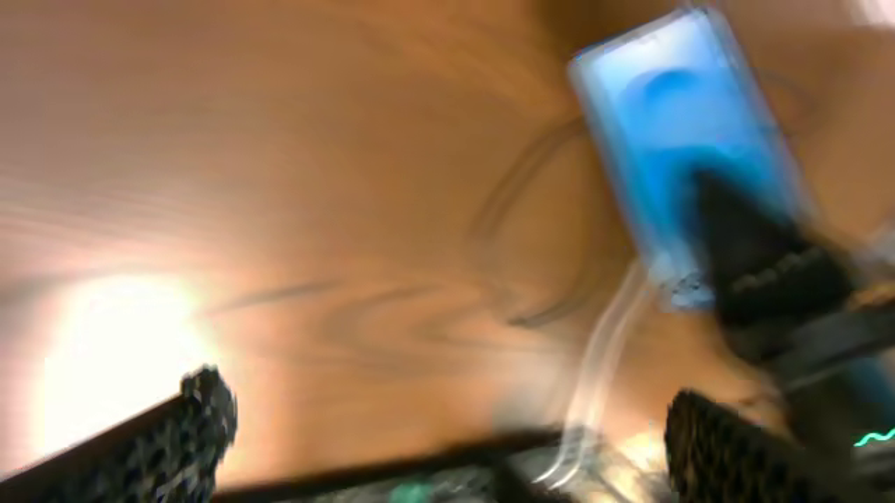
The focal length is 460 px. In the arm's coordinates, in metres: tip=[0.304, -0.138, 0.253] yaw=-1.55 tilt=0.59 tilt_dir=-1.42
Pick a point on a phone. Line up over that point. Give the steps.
Phone: pixel (671, 133)
Going straight down, the gripper lands at: (230, 177)
Gap right in the image ~ 0.201 m
Gap up in the image ~ 0.035 m
Image right, in the arm's axes = (cos(yaw), sin(yaw)) = (cos(-1.55), sin(-1.55)) = (0.021, -1.000)
Image up, in the arm's axes = (-sin(yaw), cos(yaw)) = (1.000, 0.021)
Move = gap right * image right + gap up * image up = 0.201 * (0.021, -1.000) + 0.035 * (1.000, 0.021) = (0.039, -0.200) m
Goal = tip + move = (0.304, -0.138) + (0.039, -0.200) = (0.343, -0.338) m
Distance to move = sqrt(0.039**2 + (-0.200)**2) = 0.204 m
Lined up before moving (within 0.02 m)? 0.204 >= 0.02, so no
